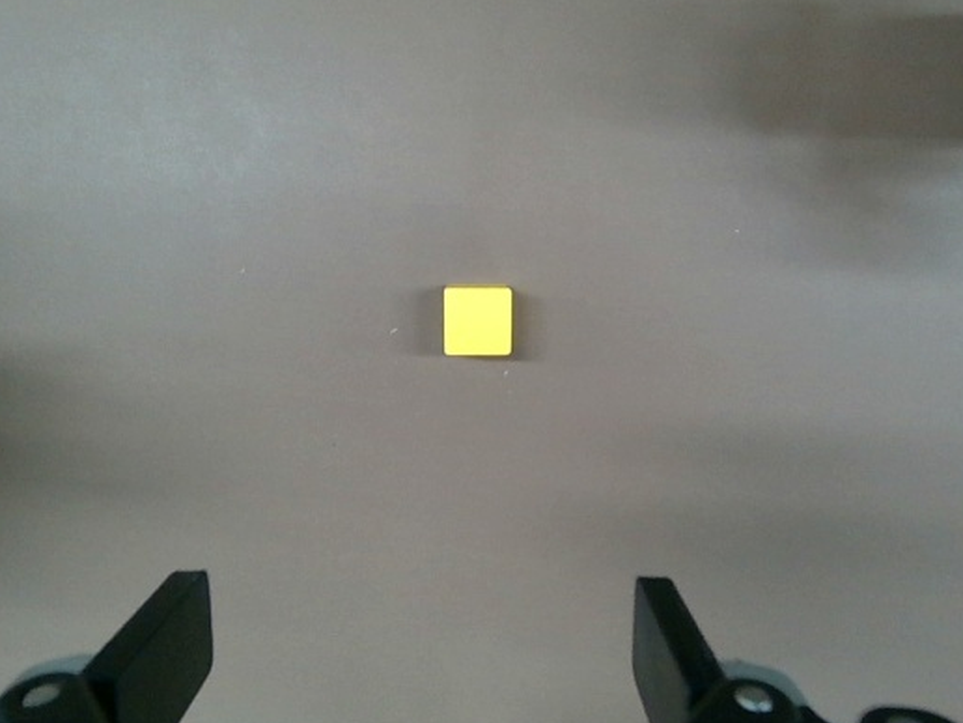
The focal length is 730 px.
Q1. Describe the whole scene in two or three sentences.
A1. A single yellow block with a square top rests near the middle of a plain grey surface, with faint shadows on either side of it. Two black gripper fingers reach in from the bottom left and bottom right, spread apart and not holding anything. Soft dark shadows fall across parts of the surface, including the upper right corner.

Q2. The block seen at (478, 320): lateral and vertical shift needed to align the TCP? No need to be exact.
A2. Needs 16 millimeters to the right and 24 millimeters up to point at the block seen at (478, 320).

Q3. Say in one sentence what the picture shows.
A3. A small yellow block sits on a plain grey surface, with two black gripper fingers visible at the bottom of the picture.

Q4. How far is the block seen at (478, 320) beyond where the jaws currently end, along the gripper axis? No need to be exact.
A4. 380 millimeters along the approach axis.

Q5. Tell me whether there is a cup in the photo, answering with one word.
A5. No

